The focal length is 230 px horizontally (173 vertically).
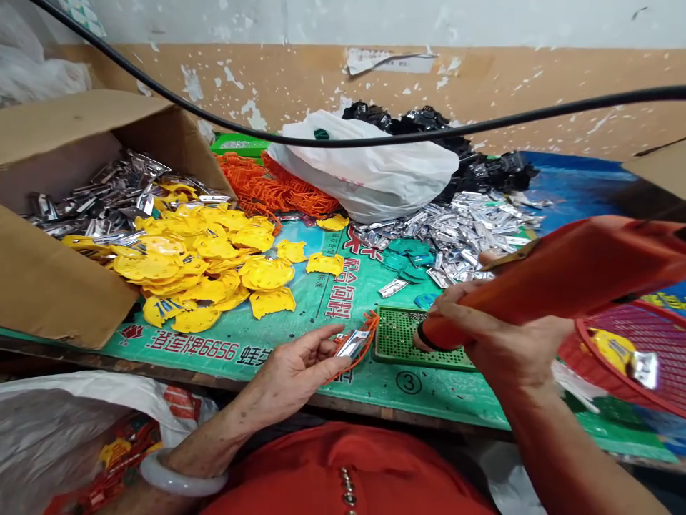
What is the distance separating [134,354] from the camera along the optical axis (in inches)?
11.10

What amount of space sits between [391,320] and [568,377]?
0.209 meters

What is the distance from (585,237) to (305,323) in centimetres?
31.4

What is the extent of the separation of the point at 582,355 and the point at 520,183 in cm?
56.9

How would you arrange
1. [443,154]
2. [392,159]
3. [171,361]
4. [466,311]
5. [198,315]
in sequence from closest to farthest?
[466,311] < [171,361] < [198,315] < [392,159] < [443,154]

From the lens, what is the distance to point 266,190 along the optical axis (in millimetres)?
465

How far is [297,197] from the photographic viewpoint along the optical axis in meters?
0.463

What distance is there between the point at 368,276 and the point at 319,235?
16.7 centimetres

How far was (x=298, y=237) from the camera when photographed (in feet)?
1.572

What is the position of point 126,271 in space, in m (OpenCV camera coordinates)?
(-0.291, 0.025, 0.283)

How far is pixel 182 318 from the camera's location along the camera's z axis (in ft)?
1.052

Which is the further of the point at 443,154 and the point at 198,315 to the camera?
the point at 443,154

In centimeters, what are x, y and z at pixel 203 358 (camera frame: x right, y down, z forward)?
(-18.6, 17.9, 28.5)

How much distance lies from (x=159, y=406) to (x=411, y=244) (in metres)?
0.478

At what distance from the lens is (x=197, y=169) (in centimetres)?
44.9

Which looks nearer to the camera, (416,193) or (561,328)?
(561,328)

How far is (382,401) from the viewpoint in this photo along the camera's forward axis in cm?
26.0

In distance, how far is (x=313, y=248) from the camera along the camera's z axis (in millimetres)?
456

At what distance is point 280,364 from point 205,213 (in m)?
0.398

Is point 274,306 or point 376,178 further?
point 376,178

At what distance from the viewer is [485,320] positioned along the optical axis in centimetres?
15.9

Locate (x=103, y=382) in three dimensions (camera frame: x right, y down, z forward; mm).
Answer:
(-280, 193, 240)

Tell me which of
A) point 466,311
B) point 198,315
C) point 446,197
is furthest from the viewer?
point 446,197
